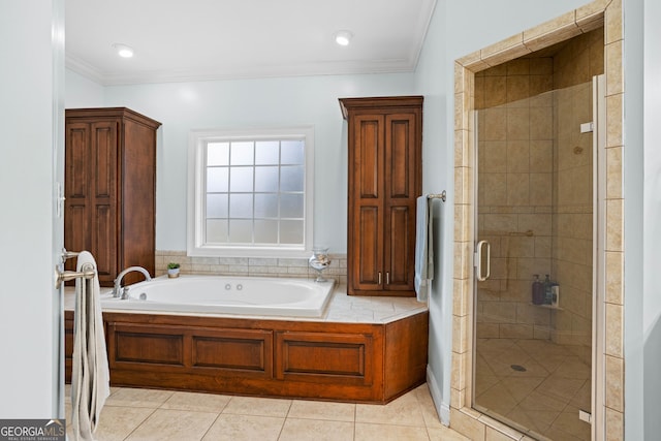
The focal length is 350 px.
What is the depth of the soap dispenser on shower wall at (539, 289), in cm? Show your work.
Endpoints: (538, 274), (538, 305)
Real span ≈ 15.9 cm
Span in the image = 305 - 274 = 31 px
Depth = focal length · real span / span in the image = 350 · 15.9 / 31 = 179.5 cm
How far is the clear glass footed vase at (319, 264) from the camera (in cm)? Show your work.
Endpoints: (319, 247), (319, 282)
Real span ≈ 31.9 cm
Span in the image = 282 - 247 = 35 px
Depth = focal length · real span / span in the image = 350 · 31.9 / 35 = 319.0 cm
